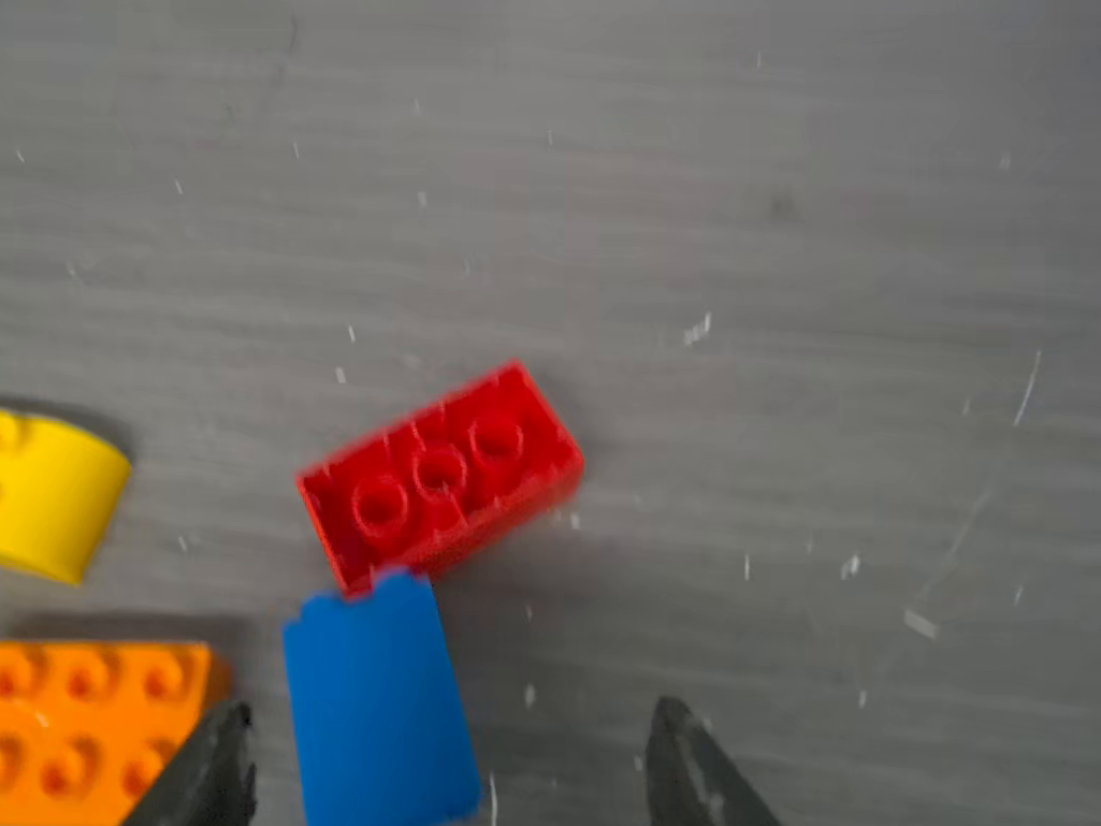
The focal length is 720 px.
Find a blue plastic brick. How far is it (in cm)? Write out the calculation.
Location: (391, 777)
Edge pixels: (295, 732), (459, 692)
Size in pixels = √((459 − 295)² + (732 − 692)²) = 169 px
Actual size ≈ 3.0 cm
Distance from the camera = focal length × actual size / size in pixels = 720 × 3.0 / 169 = 12.8 cm
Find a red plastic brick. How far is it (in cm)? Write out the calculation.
Location: (434, 486)
Edge pixels: (323, 545), (560, 423)
Size in pixels = √((560 − 323)² + (545 − 423)²) = 267 px
Actual size ≈ 6.1 cm
Distance from the camera = focal length × actual size / size in pixels = 720 × 6.1 / 267 = 16.4 cm
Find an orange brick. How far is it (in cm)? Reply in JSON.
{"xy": [40, 736], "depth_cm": 14.0}
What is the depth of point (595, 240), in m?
0.232
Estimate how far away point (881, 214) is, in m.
0.233
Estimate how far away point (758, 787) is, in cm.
14.9
